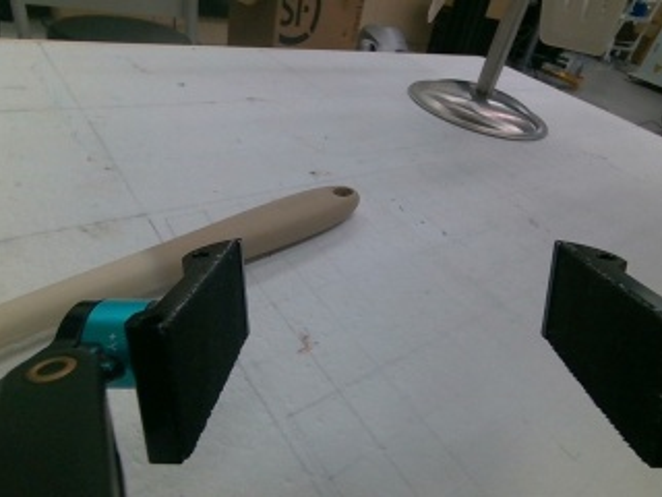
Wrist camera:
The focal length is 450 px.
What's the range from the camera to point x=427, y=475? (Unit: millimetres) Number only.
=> 140
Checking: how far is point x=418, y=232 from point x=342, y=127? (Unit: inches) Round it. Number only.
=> 6
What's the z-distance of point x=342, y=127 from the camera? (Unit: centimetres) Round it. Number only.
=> 36
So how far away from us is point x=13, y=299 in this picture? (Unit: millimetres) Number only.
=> 151
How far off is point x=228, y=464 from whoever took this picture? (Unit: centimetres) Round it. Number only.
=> 13
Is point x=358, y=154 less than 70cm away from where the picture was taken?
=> yes
